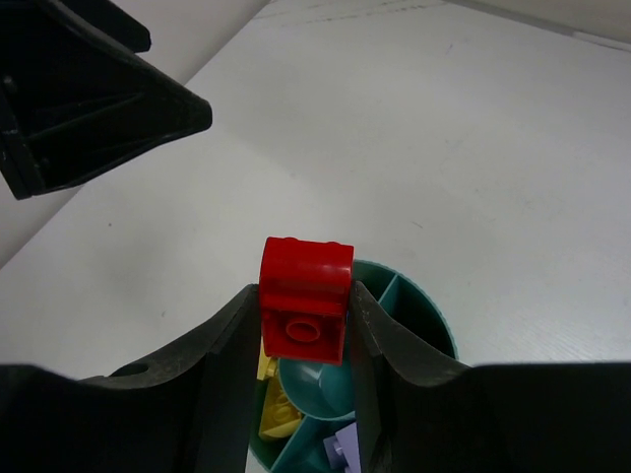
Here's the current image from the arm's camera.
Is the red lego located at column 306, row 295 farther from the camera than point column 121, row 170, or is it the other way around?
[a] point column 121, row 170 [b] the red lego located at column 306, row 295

[a]

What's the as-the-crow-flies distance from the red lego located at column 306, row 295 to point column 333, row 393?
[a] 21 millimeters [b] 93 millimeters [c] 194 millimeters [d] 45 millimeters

[c]

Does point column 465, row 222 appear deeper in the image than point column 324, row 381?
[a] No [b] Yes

[b]

